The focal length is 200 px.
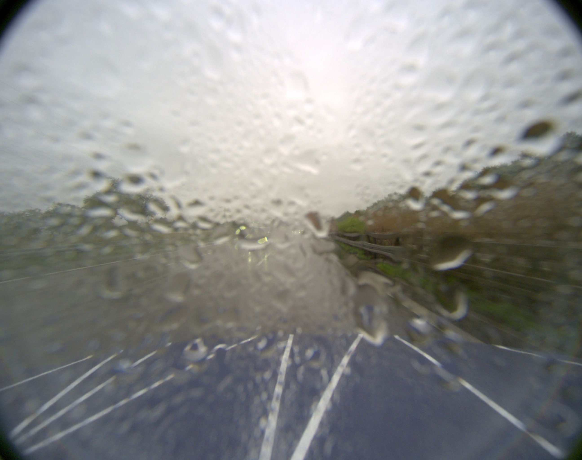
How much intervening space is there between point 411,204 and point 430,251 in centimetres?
6041

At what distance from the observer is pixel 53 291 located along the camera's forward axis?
243 inches

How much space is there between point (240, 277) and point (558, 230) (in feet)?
25.1

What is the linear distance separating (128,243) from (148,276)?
55.2 ft

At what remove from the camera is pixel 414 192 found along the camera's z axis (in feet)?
183

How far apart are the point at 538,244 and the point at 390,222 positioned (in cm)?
610

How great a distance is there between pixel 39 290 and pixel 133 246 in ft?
43.7

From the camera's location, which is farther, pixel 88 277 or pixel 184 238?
pixel 184 238

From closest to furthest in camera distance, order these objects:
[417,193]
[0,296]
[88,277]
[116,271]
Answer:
1. [0,296]
2. [88,277]
3. [116,271]
4. [417,193]

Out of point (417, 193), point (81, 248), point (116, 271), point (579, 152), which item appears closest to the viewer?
point (116, 271)

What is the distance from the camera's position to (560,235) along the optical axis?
3.22 metres

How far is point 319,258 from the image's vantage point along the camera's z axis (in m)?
11.3

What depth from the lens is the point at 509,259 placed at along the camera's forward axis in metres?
3.16

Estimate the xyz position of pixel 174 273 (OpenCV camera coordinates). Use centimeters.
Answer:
(-478, 167, 831)

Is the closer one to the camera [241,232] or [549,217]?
[549,217]

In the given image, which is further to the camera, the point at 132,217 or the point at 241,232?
the point at 241,232

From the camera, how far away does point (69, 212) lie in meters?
28.5

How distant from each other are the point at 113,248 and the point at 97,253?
1.25 m

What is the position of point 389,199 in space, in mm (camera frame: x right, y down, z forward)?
(31845, -10747, 66700)

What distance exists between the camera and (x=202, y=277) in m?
7.51

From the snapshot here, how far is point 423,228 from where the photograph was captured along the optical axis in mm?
6441

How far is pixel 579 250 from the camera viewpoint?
335 cm

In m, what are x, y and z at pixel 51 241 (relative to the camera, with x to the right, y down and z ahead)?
(-32.22, 1.16, 27.33)
